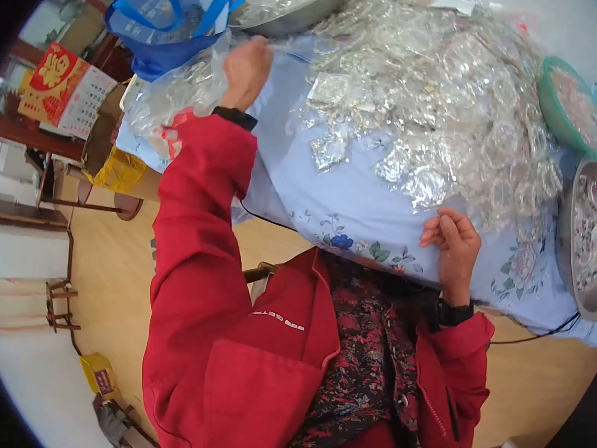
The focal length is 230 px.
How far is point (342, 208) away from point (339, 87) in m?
0.215

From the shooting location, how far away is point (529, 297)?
0.264 metres

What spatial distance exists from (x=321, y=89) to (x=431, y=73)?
0.656 ft

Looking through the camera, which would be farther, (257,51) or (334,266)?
(334,266)

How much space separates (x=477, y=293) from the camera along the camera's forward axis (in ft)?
1.007

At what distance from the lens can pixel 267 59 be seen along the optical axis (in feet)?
1.003

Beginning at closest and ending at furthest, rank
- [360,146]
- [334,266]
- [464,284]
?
[464,284] → [360,146] → [334,266]

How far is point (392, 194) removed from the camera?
35.3 centimetres

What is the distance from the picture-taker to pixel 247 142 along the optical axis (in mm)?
311

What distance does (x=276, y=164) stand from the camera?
40.7 centimetres

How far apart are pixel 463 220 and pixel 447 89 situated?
0.209 meters

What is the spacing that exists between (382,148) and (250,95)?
0.235 meters

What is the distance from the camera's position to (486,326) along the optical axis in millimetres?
250

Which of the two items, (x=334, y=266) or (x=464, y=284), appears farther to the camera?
(x=334, y=266)

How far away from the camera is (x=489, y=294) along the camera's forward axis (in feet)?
0.961

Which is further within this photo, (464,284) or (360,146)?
(360,146)

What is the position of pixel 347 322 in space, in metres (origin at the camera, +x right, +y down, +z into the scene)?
(0.057, 0.119, 0.259)

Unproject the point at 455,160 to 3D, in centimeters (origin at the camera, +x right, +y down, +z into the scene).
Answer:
(24.1, -10.0, 29.3)

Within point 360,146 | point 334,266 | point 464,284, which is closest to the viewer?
point 464,284

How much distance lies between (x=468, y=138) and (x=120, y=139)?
0.957m

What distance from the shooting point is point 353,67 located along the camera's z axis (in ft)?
1.132

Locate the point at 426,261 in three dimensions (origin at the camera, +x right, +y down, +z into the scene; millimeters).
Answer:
(204, 61, 331)

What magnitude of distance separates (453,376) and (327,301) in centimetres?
23.0
